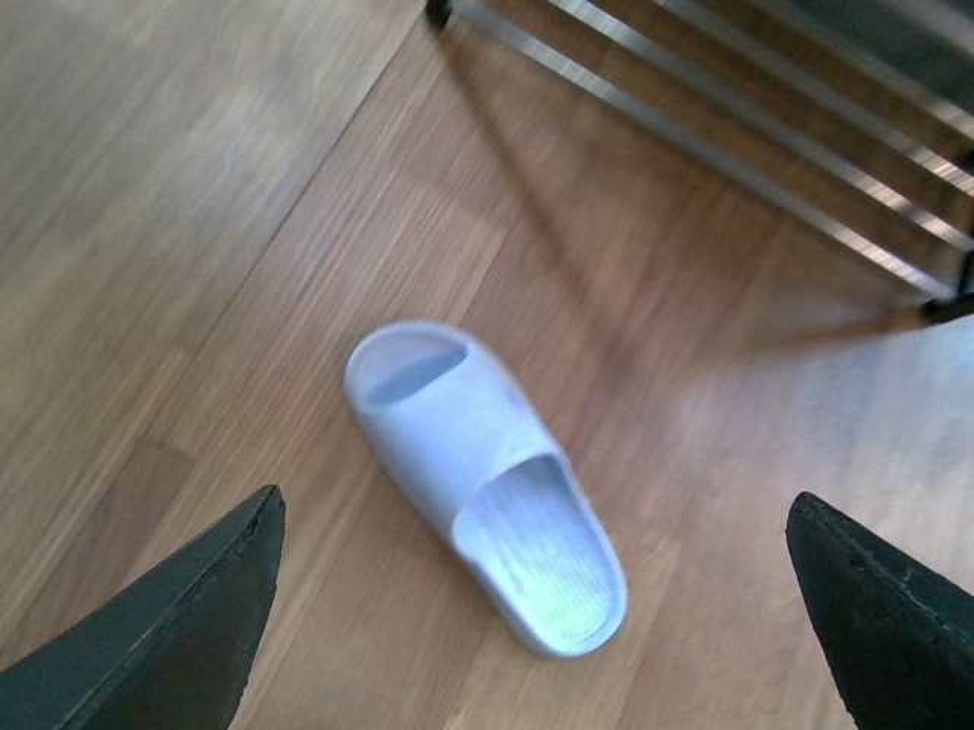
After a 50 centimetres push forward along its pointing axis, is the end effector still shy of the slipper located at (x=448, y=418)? No.
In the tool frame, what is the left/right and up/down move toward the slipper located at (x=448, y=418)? 0.031 metres to the left / 0.129 metres down.
